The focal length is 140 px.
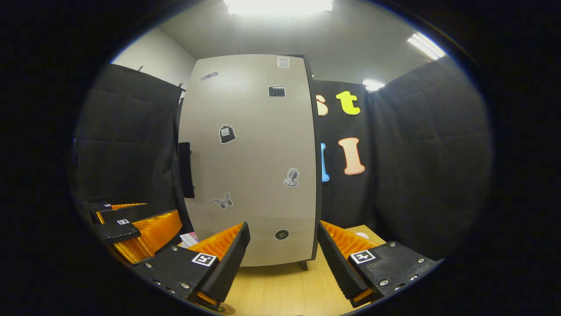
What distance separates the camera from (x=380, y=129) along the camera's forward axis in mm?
902

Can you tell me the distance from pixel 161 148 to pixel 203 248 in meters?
0.701

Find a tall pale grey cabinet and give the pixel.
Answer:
[249, 153]

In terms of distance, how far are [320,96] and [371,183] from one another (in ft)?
2.932

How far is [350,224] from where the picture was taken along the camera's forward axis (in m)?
0.816

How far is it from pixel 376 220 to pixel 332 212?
0.409 m

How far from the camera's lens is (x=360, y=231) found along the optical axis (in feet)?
2.154

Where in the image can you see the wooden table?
(281, 290)

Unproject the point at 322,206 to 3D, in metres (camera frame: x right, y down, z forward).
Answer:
(0.276, 0.342, 0.861)

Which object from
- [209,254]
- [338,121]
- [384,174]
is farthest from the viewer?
[338,121]

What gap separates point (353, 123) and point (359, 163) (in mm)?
364

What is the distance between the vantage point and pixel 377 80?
923 millimetres

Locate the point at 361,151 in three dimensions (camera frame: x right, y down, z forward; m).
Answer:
(0.595, -0.084, 0.919)

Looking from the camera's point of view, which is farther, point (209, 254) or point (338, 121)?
point (338, 121)

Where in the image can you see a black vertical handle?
[186, 170]

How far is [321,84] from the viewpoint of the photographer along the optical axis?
1096 mm

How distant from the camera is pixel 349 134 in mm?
958

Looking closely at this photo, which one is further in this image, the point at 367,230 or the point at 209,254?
the point at 367,230

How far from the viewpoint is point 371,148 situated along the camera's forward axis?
3.018 ft

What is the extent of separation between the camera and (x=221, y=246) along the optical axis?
0.270ft
